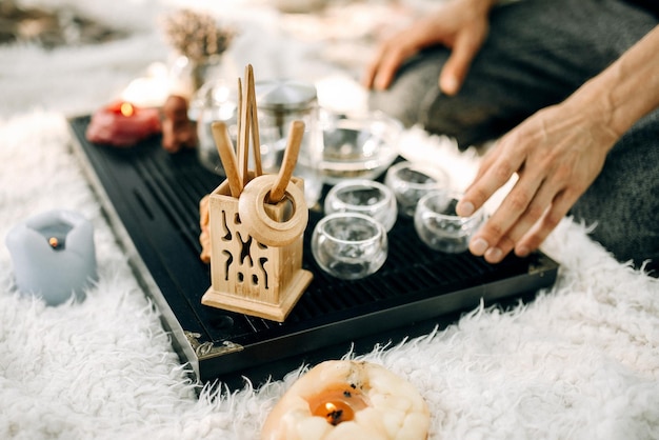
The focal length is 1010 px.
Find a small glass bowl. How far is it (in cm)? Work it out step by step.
Pixel: (358, 145)
Endpoints: (320, 162), (402, 127)
Size in pixels = √((402 - 320)² + (162 - 127)²) = 89 px
Actual size ≈ 9.3 cm
Distance from the camera = focal length × actual size / size in pixels = 1010 × 9.3 / 89 = 105.5 cm
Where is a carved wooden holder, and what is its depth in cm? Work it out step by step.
Pixel: (256, 225)
Endpoints: (250, 67), (258, 316)
Size in pixels = √((258 - 250)² + (316 - 67)²) = 249 px
Actual size ≈ 19.1 cm
Distance from the camera = focal length × actual size / size in pixels = 1010 × 19.1 / 249 = 77.5 cm
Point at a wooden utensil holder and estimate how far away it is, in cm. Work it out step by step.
Pixel: (252, 261)
Endpoints: (222, 182), (275, 320)
Size in pixels = √((275 - 222)² + (320 - 182)²) = 148 px
Actual size ≈ 11.6 cm
Distance from the camera = focal length × actual size / size in pixels = 1010 × 11.6 / 148 = 79.2 cm
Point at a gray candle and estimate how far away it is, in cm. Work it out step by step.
Pixel: (54, 255)
Endpoints: (42, 213), (65, 300)
Size in pixels = √((65 - 42)² + (300 - 213)²) = 90 px
Actual size ≈ 7.6 cm
Distance from the camera = focal length × actual size / size in pixels = 1010 × 7.6 / 90 = 85.3 cm
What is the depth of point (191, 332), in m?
0.78
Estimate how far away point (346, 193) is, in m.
0.95
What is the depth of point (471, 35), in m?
1.19
